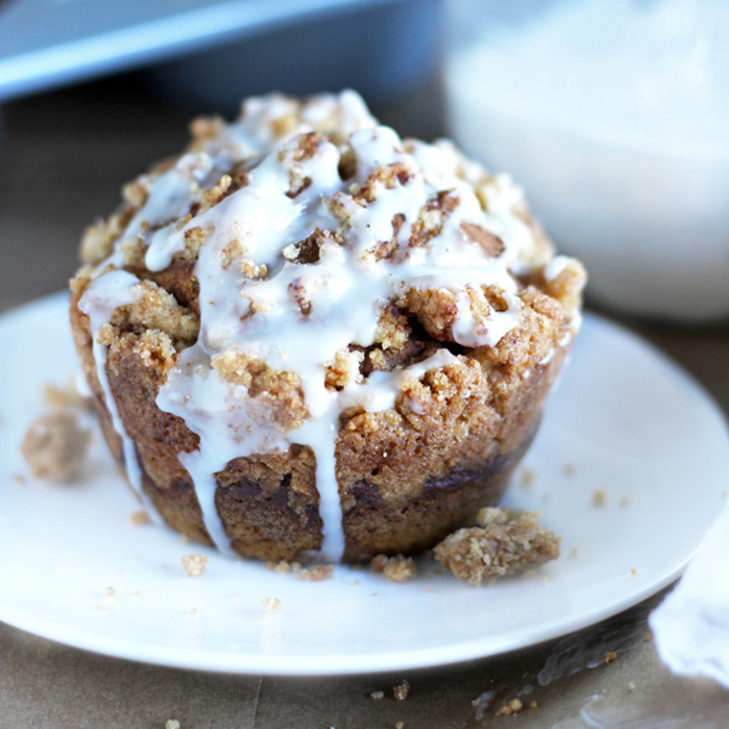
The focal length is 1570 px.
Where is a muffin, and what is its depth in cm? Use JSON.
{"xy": [318, 332], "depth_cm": 22.1}
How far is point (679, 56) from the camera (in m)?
0.302
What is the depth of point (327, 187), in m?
0.237
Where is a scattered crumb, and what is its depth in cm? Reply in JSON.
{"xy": [497, 547], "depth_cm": 23.1}
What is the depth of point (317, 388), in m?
0.219
